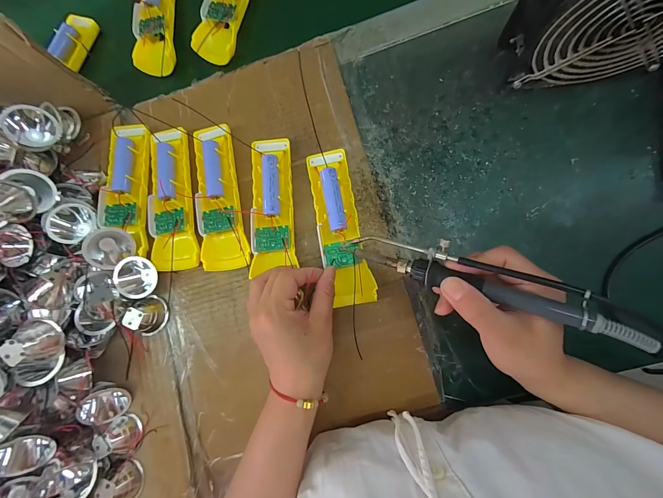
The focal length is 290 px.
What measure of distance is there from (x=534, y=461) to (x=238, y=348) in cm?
26.6

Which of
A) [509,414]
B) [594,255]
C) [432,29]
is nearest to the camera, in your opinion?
[509,414]

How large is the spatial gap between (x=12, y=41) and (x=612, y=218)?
0.559m

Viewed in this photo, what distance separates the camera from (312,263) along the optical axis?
1.040 feet

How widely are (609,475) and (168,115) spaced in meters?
0.486

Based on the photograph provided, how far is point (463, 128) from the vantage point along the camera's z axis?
302mm

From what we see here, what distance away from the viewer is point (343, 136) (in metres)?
0.316

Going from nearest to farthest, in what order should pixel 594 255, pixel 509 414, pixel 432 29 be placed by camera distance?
pixel 509 414, pixel 594 255, pixel 432 29

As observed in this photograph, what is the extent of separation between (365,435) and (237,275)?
0.200m

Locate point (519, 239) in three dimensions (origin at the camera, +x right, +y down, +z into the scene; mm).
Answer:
(187, -9, 291)

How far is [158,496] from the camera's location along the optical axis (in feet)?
0.947

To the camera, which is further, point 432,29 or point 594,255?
point 432,29

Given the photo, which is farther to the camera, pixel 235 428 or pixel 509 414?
pixel 235 428

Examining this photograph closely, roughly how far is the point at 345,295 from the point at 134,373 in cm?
24.4

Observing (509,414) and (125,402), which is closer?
(509,414)

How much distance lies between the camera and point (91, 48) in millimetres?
376

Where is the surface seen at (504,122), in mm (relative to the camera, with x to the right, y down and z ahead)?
(175, -128, 295)

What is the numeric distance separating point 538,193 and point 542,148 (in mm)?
45

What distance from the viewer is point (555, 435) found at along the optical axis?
196 millimetres

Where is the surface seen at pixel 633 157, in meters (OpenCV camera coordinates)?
(0.281, -0.085, 0.271)

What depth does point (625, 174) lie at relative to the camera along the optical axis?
0.891 ft

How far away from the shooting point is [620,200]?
0.890 ft

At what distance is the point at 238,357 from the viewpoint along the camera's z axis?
31.6 cm
